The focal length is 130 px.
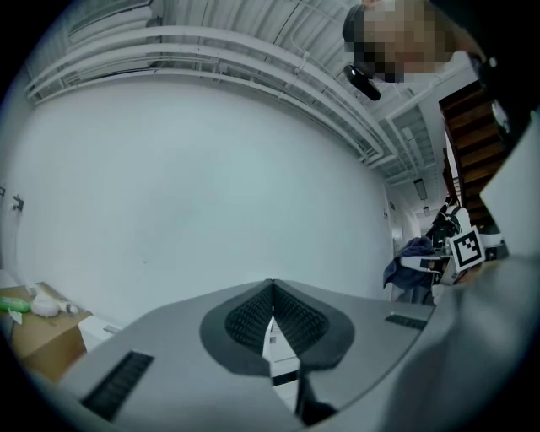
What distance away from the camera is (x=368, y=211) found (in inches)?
52.71

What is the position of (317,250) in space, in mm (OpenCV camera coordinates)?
(337, 248, 861)

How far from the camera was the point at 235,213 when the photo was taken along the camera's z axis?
68.3cm

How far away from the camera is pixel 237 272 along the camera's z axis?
0.613 metres

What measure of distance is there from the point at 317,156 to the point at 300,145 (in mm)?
202

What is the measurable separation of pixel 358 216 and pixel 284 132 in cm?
112.0

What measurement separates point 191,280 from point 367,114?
1.972 m

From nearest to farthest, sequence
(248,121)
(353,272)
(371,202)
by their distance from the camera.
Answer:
1. (248,121)
2. (353,272)
3. (371,202)

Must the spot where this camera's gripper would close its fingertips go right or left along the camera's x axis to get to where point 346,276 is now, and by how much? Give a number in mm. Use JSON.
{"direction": "right", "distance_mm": 649}

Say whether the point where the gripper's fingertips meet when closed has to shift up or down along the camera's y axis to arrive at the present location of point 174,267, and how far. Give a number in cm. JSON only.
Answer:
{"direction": "down", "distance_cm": 19.2}

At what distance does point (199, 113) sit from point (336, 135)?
1.583 metres

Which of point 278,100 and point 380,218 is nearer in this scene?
point 278,100

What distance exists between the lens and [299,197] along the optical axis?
89.9cm

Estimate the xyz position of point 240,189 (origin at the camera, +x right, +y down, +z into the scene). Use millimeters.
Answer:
(-173, -154, 727)

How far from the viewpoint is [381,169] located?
1.889 metres

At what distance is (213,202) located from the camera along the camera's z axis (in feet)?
2.118

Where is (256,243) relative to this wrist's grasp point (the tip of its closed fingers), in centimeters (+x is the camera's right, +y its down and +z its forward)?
(-8.8, 10.1, 58.1)

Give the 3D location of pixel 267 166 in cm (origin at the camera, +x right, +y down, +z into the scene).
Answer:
(-2.4, -33.8, 84.3)

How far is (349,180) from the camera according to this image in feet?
4.210

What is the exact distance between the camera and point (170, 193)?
55.7cm

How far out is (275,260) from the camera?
71.4 centimetres

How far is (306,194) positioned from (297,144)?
1.590 feet

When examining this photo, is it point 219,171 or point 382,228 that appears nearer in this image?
point 219,171

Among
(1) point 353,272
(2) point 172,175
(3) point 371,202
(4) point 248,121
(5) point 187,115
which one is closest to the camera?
(2) point 172,175

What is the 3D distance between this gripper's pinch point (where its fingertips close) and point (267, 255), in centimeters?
61.6

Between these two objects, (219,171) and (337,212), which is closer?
(219,171)

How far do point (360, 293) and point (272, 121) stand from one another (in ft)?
6.047
